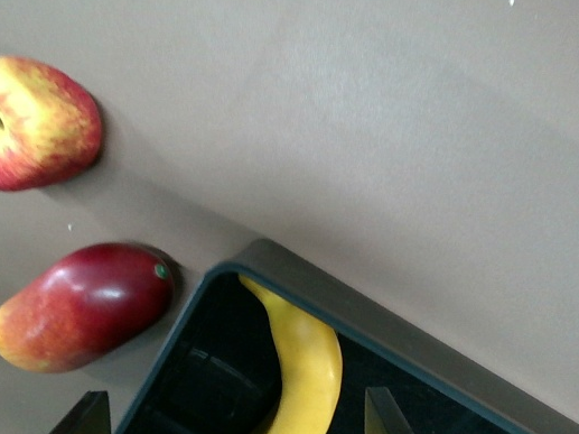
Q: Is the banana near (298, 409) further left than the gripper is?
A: No
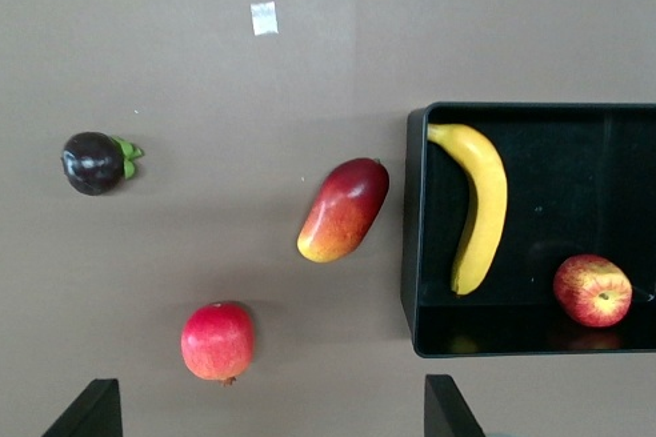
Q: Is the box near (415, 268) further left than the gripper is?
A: No
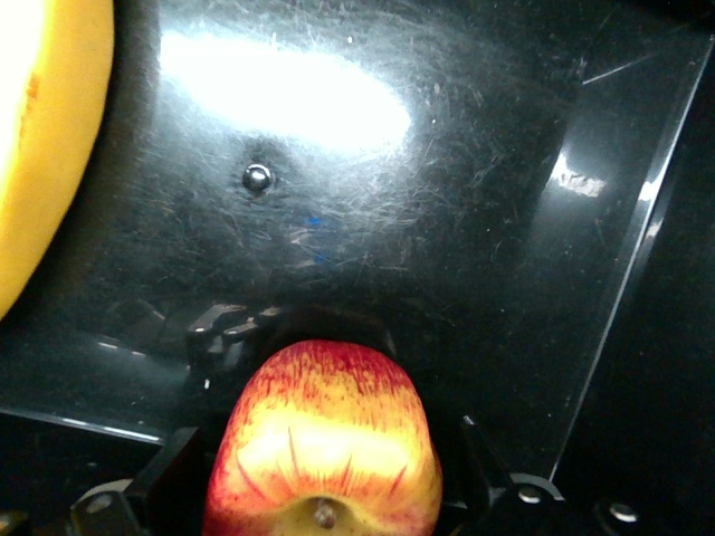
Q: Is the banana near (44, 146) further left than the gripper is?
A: Yes
